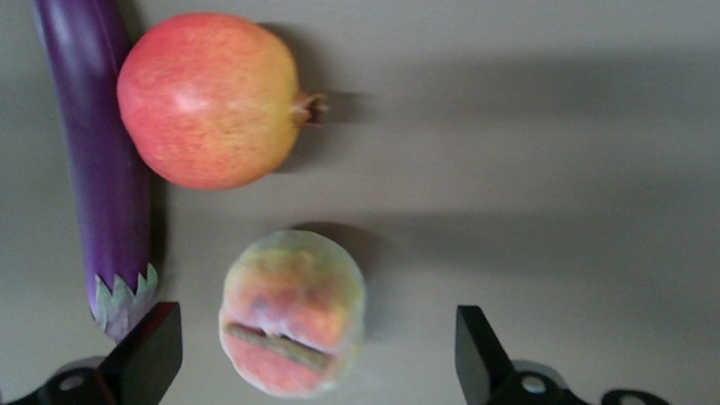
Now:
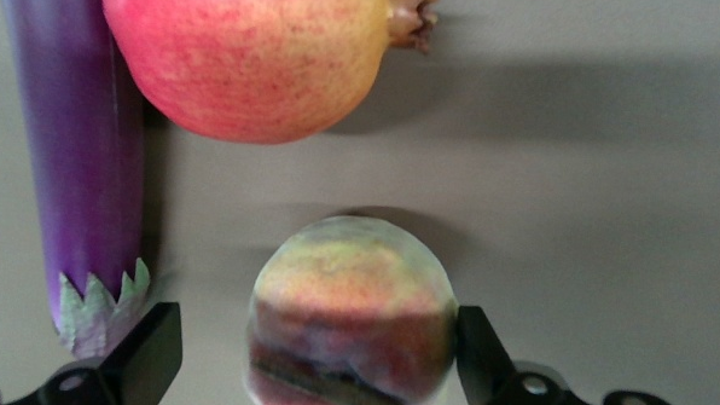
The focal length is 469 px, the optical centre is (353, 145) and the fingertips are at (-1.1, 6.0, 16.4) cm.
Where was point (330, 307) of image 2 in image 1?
[267, 291]
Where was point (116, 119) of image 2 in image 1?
[130, 170]
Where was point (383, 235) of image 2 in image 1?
[307, 242]
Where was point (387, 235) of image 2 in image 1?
[311, 242]
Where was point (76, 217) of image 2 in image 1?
[105, 236]
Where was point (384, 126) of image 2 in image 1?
[314, 167]
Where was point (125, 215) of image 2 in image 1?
[138, 234]
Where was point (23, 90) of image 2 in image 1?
[69, 155]
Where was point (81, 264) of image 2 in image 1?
[109, 268]
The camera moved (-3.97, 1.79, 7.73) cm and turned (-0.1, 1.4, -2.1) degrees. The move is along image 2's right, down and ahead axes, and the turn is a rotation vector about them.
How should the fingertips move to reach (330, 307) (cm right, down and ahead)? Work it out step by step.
Match in image 1: (267, 291)
Lens distortion: small
With the camera's turn undone = (267, 291) rotated by (0.1, -1.4, 2.1) degrees = (250, 287)
Shift in x = 250 − 330 = -80 px
Pixels from centre = 250 − 353 = -103 px
Depth = (focal length × move right − pixels from centre × move ahead) ÷ shift = (469 × (-3.97) − (-103) × 7.73) ÷ (-80) = (-1861.93 − (-796.19)) ÷ (-80) = -1065.74 ÷ (-80) = 13.3 cm
Right of the camera = (x − centre x) × depth ÷ focal length = (330 − 353) × 13.3 ÷ 469 = -0.7 cm
Down from the camera = (y − centre y) × depth ÷ focal length = (307 − 145) × 13.3 ÷ 469 = 4.6 cm
From the fingertips = (right, down, depth) − fingertips = (-0.7, 4.6, 13.3) − (-1.1, 6.0, 16.4) = (0.4, -1.4, -3.1) cm
Is that point where the fingertips would close? maybe
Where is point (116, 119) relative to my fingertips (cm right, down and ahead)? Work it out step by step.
Match in image 1: (130, 170)
Lens distortion: small
With the camera's turn undone = (130, 170) rotated by (0.1, -1.4, 2.1) degrees = (115, 161)
Shift in y = 161 − 119 = 42 px
Pixels from centre = 161 − 145 = 16 px
Depth = (focal length × move down − pixels from centre × move ahead) ÷ shift = (469 × 1.79 − 16 × 7.73) ÷ 42 = (839.51 − 123.68) ÷ 42 = 715.83 ÷ 42 = 17.0 cm
Right of the camera = (x − centre x) × depth ÷ focal length = (116 − 353) × 17.0 ÷ 469 = -8.6 cm
Down from the camera = (y − centre y) × depth ÷ focal length = (119 − 145) × 17.0 ÷ 469 = -0.9 cm
From the fingertips = (right, down, depth) − fingertips = (-8.6, -0.9, 17.0) − (-1.1, 6.0, 16.4) = (-7.5, -6.9, 0.6) cm
Is that point where the fingertips would close? no
